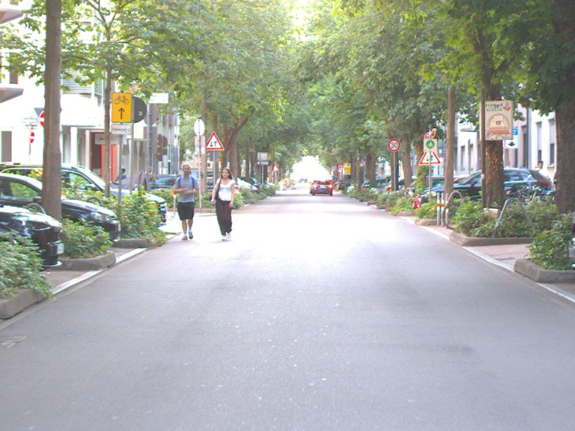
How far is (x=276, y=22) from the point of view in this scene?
222 ft

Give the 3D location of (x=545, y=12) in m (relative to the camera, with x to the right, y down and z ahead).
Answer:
(4.01, -3.13, 26.54)

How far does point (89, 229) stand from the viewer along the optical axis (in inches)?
1129

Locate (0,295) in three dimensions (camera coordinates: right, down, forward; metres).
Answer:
(-3.31, 0.92, 19.79)

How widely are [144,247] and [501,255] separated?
7.26 metres

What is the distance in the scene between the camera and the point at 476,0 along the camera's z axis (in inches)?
954

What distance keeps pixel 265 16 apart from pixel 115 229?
3466 cm

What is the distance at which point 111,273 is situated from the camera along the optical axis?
93.0ft

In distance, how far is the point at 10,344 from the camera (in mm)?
16758

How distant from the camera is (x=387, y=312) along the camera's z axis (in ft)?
66.0

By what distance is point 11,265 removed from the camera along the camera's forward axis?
19.6 meters

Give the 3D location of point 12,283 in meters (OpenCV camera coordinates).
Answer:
(-3.27, 0.81, 20.44)

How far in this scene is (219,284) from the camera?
25.3 m

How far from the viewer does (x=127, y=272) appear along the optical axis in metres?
28.5
